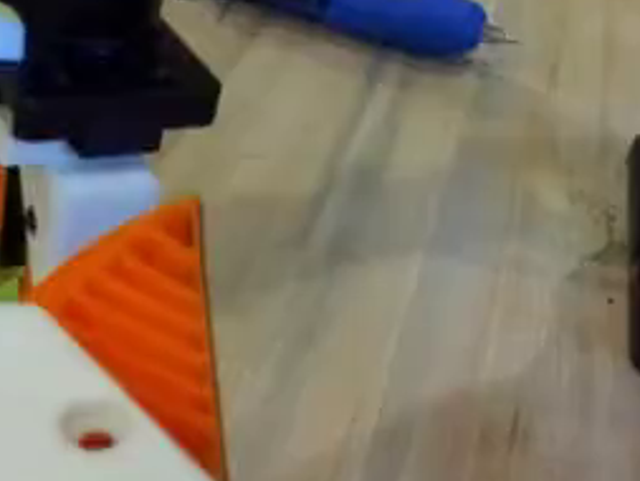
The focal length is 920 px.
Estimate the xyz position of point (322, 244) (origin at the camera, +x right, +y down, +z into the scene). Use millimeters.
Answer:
(1, 2, 457)

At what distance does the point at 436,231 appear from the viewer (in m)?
0.48

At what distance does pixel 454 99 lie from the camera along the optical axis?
0.59 m

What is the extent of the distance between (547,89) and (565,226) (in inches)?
5.89

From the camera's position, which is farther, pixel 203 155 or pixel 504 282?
pixel 203 155

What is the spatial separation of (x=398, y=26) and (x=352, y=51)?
0.04m

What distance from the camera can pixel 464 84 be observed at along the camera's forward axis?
0.60 meters

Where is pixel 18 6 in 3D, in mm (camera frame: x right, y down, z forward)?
(-85, -66, 249)

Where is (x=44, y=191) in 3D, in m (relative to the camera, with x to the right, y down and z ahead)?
(-0.085, -0.015, 0.277)

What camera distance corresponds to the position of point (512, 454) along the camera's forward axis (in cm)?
37.5

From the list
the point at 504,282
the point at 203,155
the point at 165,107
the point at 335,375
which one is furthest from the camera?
the point at 203,155

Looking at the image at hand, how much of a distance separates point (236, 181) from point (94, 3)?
238 millimetres

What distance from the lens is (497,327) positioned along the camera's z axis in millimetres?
431

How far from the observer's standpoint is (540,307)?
44.6 centimetres

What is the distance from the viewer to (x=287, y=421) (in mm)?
368

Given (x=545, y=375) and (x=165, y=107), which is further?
(x=545, y=375)

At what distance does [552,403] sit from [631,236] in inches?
5.44

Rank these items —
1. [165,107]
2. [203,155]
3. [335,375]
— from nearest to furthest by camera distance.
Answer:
[165,107] < [335,375] < [203,155]

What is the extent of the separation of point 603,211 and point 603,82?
0.15 metres

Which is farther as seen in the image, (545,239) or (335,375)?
(545,239)

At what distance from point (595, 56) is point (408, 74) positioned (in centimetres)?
14.7

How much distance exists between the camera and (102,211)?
283 millimetres

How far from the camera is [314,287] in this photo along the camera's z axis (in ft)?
1.42
